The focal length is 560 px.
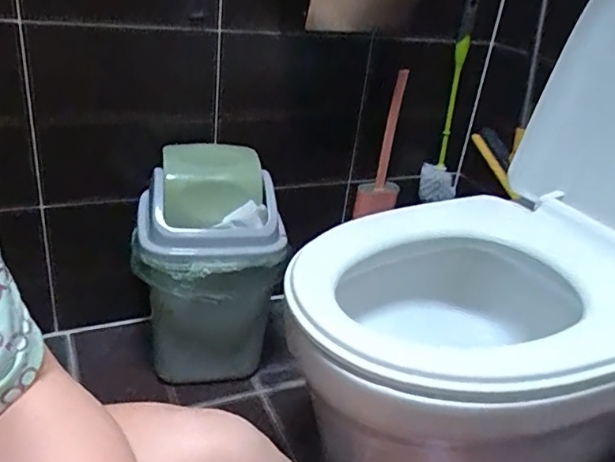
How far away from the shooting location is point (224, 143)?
1.040 m

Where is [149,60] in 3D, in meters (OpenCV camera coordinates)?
(-0.277, -0.298, 0.975)

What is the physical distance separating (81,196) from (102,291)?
0.200 meters

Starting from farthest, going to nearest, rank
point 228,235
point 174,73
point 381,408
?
point 174,73
point 228,235
point 381,408

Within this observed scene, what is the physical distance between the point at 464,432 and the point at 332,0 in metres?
0.800

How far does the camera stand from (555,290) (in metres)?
0.765

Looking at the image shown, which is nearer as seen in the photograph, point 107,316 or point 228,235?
point 228,235

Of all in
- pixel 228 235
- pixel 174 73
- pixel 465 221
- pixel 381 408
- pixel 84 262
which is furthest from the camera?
pixel 84 262

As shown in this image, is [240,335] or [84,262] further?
[84,262]

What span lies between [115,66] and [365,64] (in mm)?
470

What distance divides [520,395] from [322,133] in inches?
28.67

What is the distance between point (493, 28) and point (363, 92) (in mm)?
370

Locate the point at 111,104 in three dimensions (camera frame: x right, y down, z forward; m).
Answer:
(-0.355, -0.228, 1.006)

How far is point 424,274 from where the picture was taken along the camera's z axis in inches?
33.45

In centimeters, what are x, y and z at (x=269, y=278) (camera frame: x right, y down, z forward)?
(-6.1, 7.6, 88.7)

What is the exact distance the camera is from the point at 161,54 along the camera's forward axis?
96.9 cm

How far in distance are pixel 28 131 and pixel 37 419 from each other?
27.36 inches

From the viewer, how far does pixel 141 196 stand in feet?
3.260

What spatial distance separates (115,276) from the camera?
1.114 metres

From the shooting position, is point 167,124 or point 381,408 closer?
point 381,408

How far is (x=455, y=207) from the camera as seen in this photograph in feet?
2.671

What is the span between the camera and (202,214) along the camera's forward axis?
937 mm

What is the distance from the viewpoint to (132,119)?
3.314 feet
